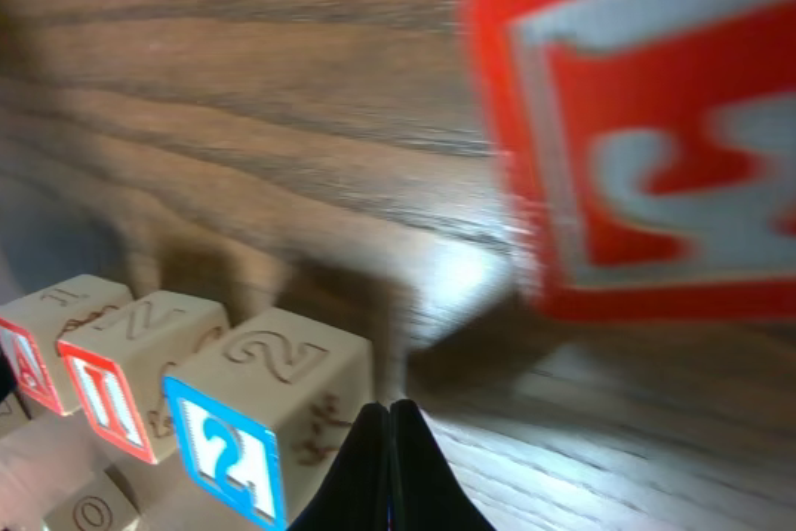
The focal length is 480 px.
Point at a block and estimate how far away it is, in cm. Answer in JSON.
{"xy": [270, 392], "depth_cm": 8.7}
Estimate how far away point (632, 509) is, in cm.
8.2
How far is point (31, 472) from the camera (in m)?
0.33
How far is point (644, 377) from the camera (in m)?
0.07
